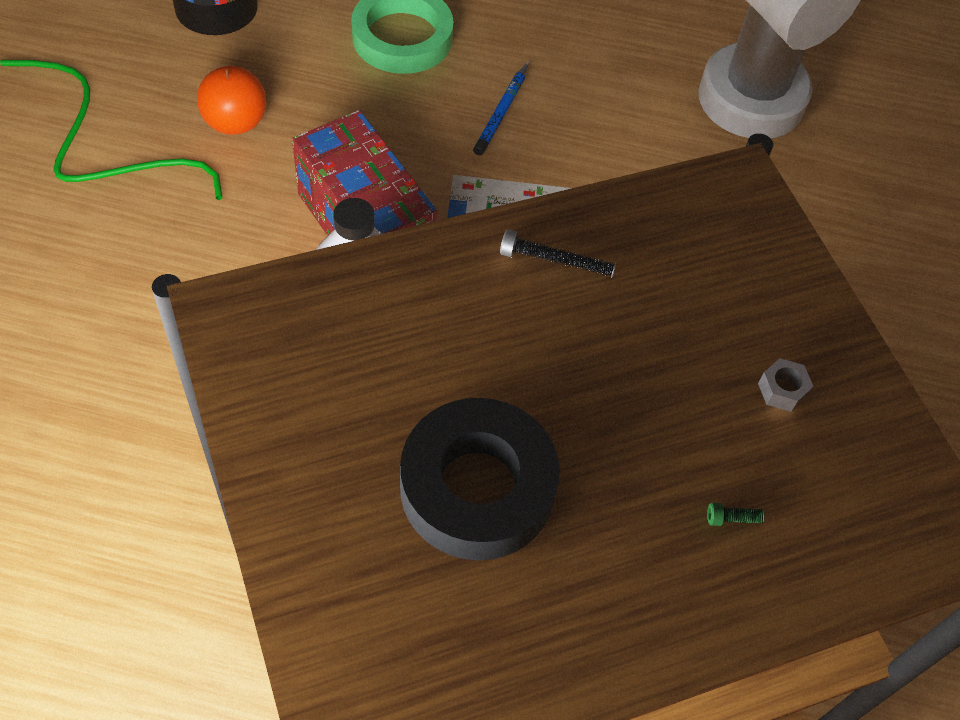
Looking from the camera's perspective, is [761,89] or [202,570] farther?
[761,89]

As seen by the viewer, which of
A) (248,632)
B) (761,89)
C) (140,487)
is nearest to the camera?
(248,632)

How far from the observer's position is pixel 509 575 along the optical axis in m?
0.454

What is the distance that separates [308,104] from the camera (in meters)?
1.159

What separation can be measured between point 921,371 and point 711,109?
342 millimetres

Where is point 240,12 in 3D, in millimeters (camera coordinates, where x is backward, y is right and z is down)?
(-1192, -252, -365)

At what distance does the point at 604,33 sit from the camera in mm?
1241

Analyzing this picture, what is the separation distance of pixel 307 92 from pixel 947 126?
67.3 centimetres

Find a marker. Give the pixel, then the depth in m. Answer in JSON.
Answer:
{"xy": [500, 111], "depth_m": 1.155}

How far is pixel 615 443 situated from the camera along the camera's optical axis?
1.602ft

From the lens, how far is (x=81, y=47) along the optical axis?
1180mm

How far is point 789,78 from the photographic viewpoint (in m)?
1.137

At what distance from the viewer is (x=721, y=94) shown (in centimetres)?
115.4

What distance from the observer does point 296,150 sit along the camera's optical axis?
40.70 inches

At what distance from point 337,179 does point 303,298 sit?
508mm

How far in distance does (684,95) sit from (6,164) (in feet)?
2.253

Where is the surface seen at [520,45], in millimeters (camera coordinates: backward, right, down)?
(-1223, 44, -339)

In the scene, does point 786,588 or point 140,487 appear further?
point 140,487
